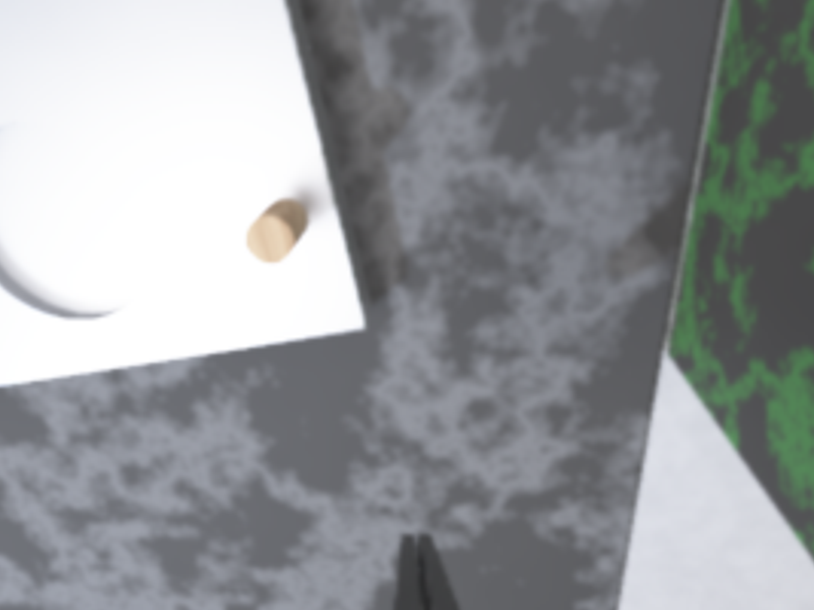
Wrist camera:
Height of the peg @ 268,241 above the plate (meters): 0.016
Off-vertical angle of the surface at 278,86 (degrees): 90
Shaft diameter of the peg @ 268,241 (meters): 0.012
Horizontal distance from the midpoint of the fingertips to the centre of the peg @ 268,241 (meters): 0.067
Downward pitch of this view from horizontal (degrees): 66
